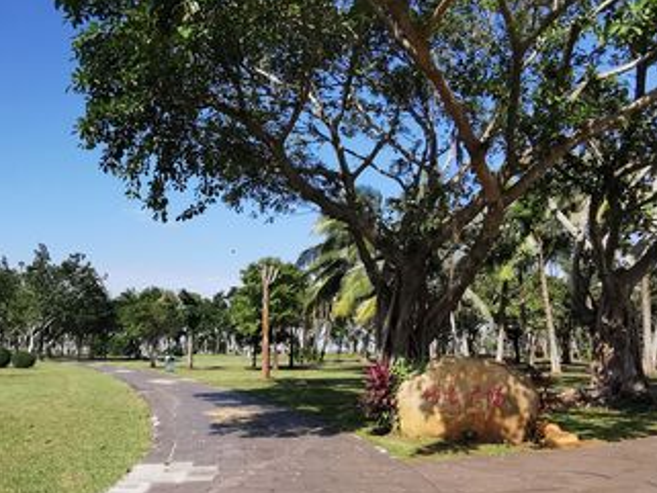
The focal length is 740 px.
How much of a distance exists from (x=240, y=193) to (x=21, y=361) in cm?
3063

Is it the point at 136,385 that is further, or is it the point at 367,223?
the point at 136,385

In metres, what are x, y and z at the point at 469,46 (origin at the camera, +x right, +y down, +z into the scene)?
(3.40, -4.89, 18.53)

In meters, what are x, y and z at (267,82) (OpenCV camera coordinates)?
(-1.39, -3.65, 16.50)

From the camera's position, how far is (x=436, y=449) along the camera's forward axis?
37.2ft

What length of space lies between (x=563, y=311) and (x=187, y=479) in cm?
5196

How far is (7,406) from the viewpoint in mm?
17213

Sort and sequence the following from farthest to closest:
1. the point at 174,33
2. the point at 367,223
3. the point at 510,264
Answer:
the point at 510,264, the point at 367,223, the point at 174,33

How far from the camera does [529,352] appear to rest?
68.3 metres

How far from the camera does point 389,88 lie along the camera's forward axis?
18.0m

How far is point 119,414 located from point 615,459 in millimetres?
9887

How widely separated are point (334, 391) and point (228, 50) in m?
12.4

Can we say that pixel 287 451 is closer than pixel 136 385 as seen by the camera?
Yes

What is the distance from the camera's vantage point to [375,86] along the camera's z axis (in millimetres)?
18187

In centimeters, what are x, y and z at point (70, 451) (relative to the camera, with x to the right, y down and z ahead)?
(-379, 301, 1056)

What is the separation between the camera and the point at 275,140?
50.8 feet

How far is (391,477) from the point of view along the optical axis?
909 cm

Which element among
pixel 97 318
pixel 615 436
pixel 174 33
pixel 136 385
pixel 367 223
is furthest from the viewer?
pixel 97 318

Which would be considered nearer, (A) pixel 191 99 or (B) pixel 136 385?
(A) pixel 191 99

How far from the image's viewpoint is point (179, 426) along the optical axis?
45.4ft

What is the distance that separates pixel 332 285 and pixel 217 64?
3024 centimetres

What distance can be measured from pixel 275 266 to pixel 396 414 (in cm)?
2680

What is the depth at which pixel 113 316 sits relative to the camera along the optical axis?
74.3m
